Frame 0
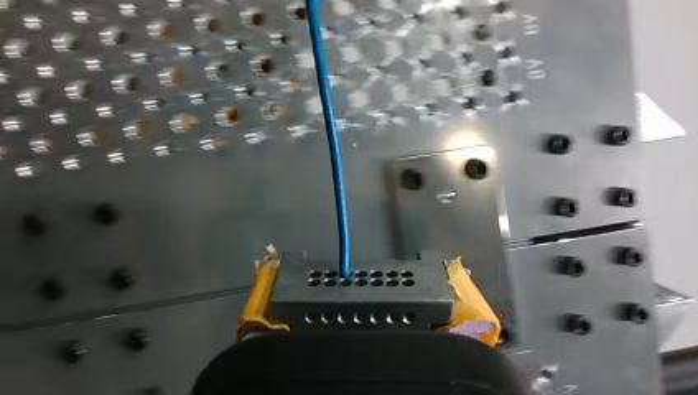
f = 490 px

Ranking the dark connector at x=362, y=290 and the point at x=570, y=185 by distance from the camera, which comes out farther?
the point at x=570, y=185
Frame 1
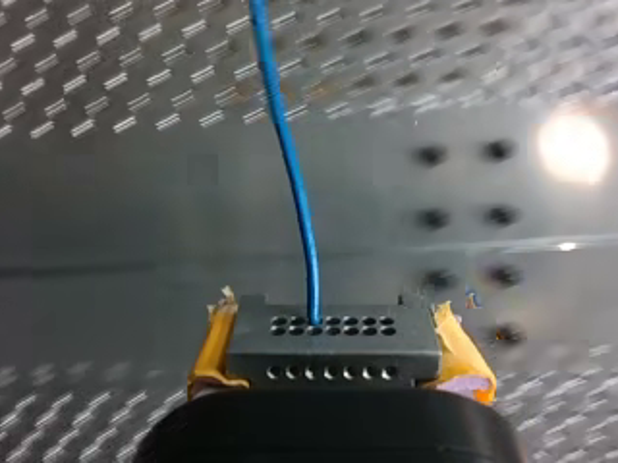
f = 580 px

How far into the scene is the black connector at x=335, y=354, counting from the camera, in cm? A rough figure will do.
11 cm
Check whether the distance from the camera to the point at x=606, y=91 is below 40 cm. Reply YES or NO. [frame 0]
YES
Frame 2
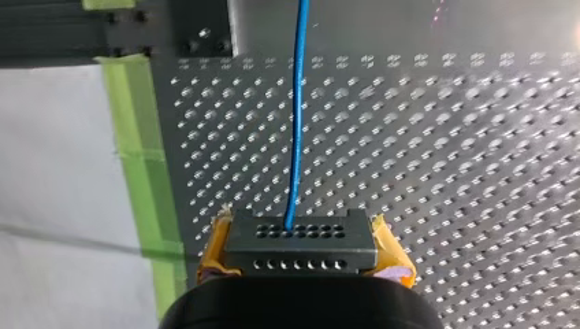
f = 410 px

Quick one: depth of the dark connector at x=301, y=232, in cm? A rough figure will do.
12 cm
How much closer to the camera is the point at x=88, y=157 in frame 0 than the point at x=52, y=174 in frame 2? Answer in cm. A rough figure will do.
23 cm
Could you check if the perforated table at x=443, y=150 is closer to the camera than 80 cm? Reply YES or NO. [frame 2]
YES
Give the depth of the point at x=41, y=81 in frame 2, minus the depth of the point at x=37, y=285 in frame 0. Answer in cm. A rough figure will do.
18 cm
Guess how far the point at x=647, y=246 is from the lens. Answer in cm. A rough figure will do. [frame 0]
25 cm
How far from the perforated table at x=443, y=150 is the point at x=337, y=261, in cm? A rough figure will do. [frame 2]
25 cm
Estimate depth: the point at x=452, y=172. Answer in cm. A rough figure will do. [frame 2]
34 cm
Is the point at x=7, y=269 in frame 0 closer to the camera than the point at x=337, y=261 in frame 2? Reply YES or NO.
NO
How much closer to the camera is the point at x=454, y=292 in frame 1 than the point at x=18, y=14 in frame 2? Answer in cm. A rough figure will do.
12 cm
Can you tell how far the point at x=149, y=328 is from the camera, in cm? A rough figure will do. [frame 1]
29 cm
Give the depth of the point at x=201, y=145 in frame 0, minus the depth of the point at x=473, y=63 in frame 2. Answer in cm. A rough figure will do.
-8 cm
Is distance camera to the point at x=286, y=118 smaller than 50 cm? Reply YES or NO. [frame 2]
YES
